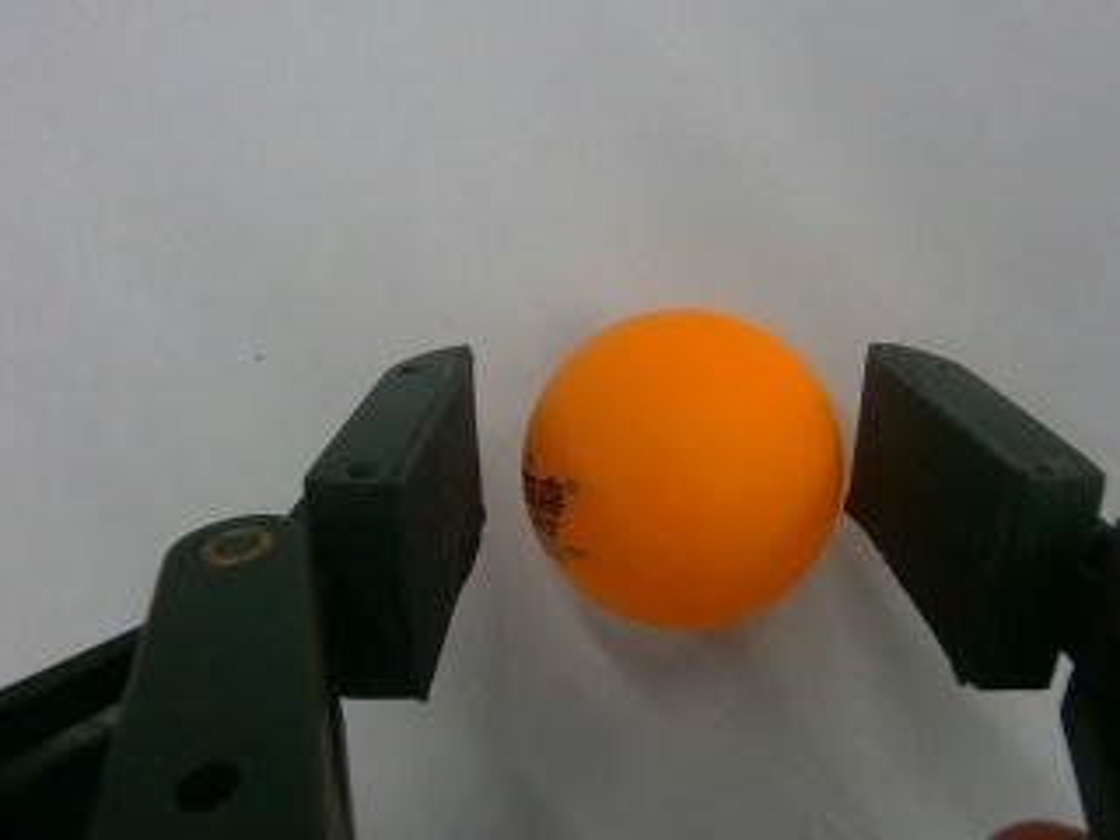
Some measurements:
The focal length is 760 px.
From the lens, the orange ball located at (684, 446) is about 3.2 in away.
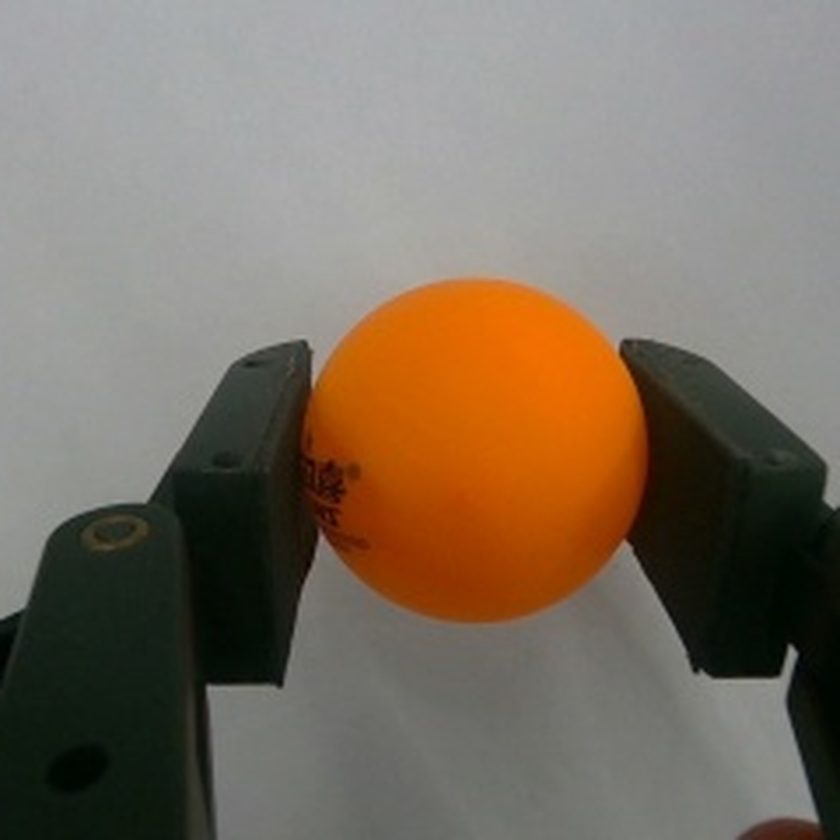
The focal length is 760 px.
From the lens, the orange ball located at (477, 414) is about 3.3 in away.
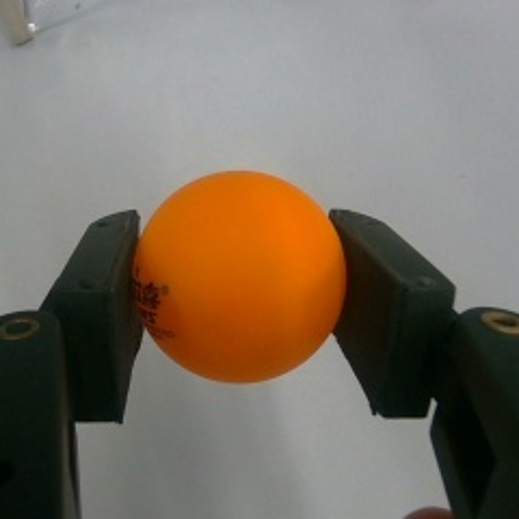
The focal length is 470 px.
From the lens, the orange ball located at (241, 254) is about 3.3 in away.
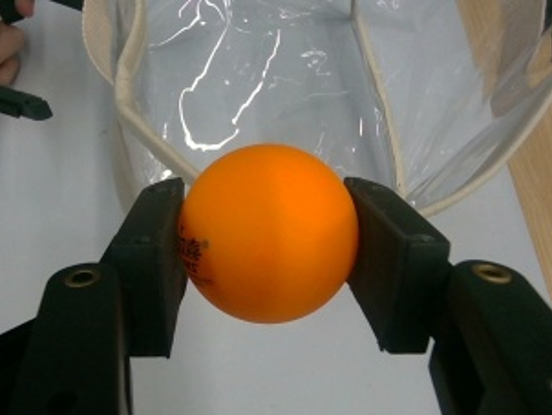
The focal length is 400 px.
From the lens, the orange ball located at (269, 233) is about 3.3 in away.
